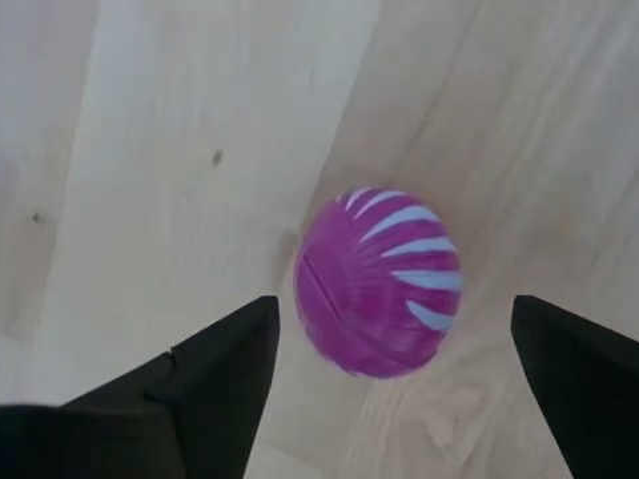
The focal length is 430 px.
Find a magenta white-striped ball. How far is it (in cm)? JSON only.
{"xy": [380, 282], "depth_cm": 11.2}
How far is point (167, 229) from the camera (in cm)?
16.6
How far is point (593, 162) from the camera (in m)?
0.137
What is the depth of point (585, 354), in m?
0.077
